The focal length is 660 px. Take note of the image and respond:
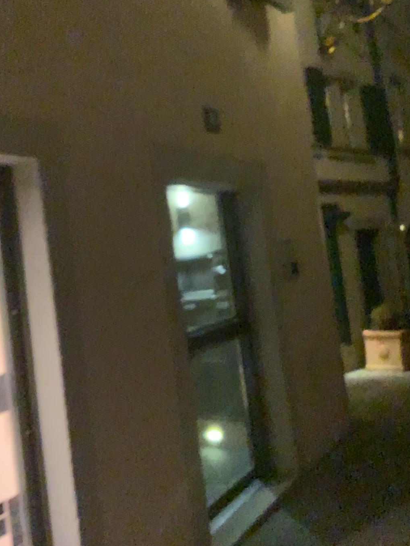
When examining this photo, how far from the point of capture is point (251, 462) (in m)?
4.80

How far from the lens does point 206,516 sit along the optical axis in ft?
12.8

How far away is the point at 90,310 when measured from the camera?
280cm

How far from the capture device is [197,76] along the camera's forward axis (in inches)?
157

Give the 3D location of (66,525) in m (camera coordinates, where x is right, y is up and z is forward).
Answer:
(-0.55, -1.00, 2.70)

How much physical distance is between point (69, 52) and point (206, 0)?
67.4 inches

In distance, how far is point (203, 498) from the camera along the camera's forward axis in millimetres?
3714

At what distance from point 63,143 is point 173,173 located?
0.98 m

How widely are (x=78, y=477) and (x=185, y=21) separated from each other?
2.67 metres

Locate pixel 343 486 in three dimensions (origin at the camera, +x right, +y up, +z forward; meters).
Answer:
(0.93, -1.44, 4.56)

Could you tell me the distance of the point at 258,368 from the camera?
4.83 metres

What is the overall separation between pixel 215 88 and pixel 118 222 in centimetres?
156

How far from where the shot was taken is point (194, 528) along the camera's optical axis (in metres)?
3.37

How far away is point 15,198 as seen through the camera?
2.70 m

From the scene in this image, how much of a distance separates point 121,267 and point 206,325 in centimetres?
178

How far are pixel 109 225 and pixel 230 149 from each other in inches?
61.5

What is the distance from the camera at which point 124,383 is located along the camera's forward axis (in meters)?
3.01

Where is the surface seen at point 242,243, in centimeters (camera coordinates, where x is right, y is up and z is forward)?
(28, 22, 477)
